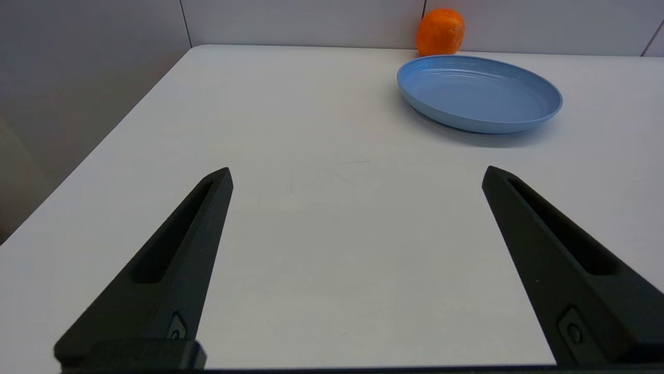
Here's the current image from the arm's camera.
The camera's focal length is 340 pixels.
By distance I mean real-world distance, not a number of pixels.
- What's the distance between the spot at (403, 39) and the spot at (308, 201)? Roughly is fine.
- About 42 cm.
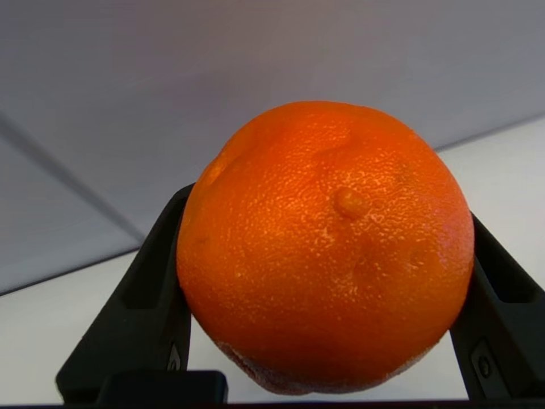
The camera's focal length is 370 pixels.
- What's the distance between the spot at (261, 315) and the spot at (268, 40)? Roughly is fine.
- About 10 cm.
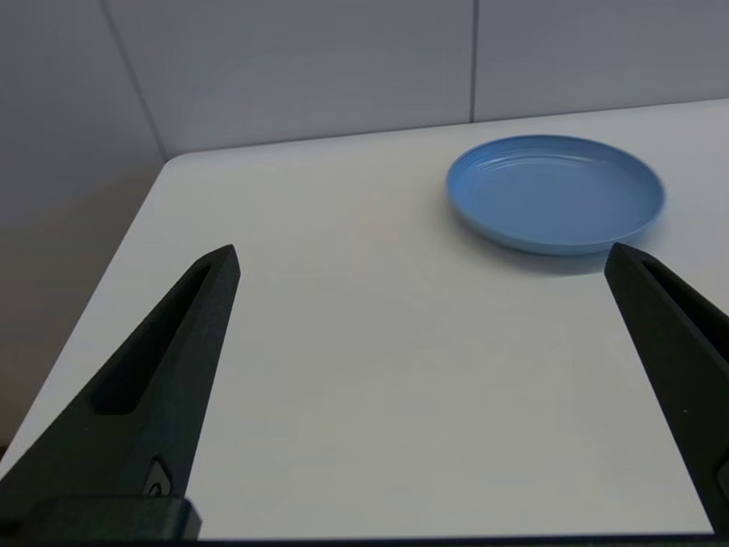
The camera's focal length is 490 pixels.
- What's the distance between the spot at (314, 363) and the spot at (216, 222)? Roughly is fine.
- About 23 cm.
